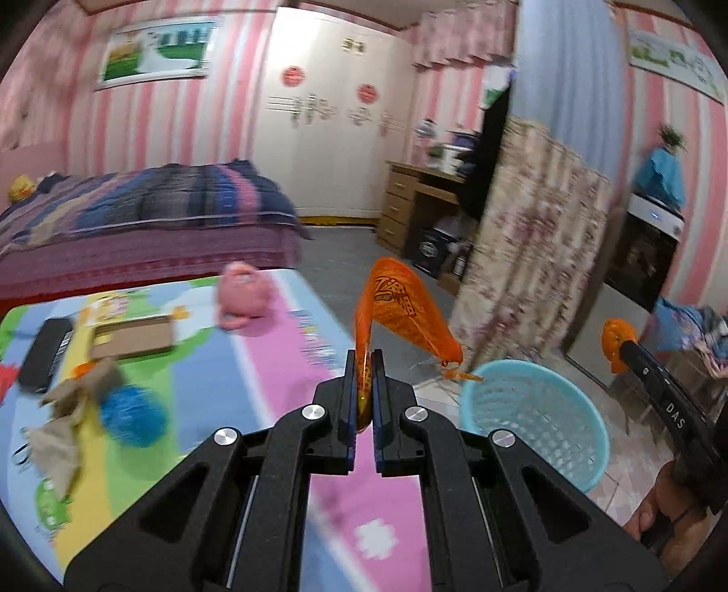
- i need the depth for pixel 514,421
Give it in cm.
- Looks like 42.0 cm.
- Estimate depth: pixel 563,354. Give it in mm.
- I'd estimate 1330 mm.
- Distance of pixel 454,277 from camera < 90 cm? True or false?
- False.
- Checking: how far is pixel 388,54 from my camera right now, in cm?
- It's roughly 213.3 cm from the lens.
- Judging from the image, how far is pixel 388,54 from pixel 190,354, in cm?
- It comes to 312.7 cm.
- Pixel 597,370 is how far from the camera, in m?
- About 1.122 m.
